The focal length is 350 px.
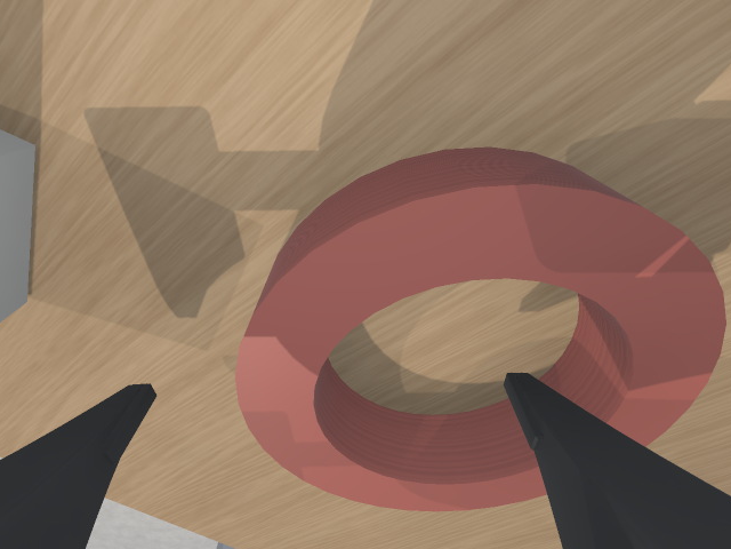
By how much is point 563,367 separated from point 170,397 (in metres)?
0.13

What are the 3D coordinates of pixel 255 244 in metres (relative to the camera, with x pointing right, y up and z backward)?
(-0.028, 0.007, -0.088)

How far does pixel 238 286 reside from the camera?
95mm

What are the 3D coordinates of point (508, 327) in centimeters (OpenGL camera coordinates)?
(4.3, -1.6, -10.3)

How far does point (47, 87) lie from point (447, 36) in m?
0.08

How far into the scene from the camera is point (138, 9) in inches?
2.44

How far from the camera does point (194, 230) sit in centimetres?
8.5

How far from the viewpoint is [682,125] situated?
0.238 ft

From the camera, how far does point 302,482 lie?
0.498 ft

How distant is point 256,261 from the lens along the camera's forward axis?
0.296 feet

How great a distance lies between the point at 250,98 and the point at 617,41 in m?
0.07

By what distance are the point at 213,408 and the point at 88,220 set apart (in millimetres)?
73

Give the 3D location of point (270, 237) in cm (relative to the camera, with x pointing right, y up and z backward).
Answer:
(-2.4, 0.9, -8.7)

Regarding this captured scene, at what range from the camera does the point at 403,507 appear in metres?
0.11

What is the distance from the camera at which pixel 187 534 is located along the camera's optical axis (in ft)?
5.54

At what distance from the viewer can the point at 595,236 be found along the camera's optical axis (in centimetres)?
6.0
